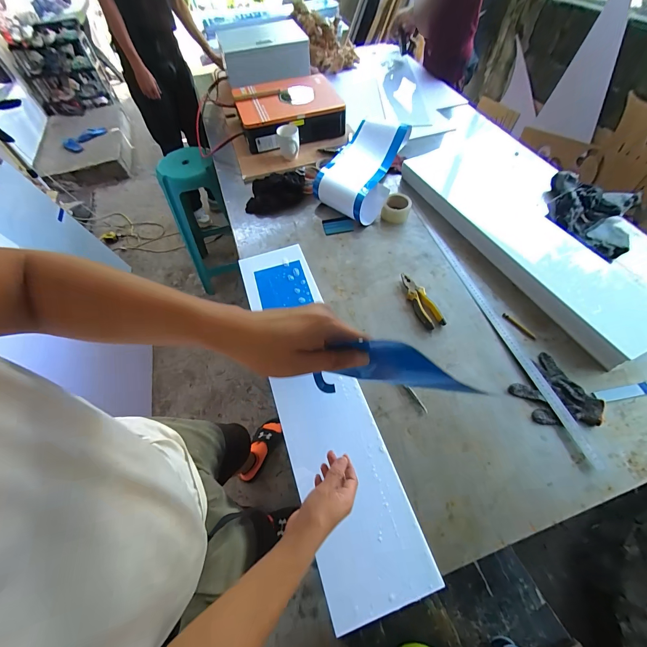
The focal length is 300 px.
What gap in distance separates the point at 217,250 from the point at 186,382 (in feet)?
3.219

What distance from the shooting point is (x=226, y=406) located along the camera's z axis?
1475 millimetres

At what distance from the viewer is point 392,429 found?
667mm

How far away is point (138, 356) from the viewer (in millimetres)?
1440

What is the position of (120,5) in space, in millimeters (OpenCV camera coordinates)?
(-841, -1320, 1250)

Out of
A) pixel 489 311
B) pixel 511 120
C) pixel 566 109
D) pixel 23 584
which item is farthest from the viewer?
pixel 511 120

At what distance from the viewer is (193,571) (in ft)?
1.310

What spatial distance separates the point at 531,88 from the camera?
1.728 metres

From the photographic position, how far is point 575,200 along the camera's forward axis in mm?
920

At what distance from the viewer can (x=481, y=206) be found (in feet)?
6.619

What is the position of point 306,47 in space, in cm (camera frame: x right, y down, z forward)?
(-7.6, -124.0, 135.2)

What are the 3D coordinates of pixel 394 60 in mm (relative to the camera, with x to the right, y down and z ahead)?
(402, -1479, 1696)

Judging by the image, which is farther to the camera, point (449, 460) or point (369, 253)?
point (369, 253)

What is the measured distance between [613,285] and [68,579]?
3.828 ft

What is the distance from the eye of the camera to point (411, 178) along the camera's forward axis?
108.5 centimetres

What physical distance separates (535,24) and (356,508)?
2407mm

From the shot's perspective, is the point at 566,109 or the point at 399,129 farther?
the point at 566,109

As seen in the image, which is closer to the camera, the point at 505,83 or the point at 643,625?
the point at 643,625

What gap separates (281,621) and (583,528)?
3.820 ft

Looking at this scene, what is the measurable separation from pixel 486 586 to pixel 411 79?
221.8cm

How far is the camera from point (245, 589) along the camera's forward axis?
1.196 feet

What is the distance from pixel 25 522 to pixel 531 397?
0.829 metres

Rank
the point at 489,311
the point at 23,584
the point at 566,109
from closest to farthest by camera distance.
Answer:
the point at 23,584 → the point at 489,311 → the point at 566,109
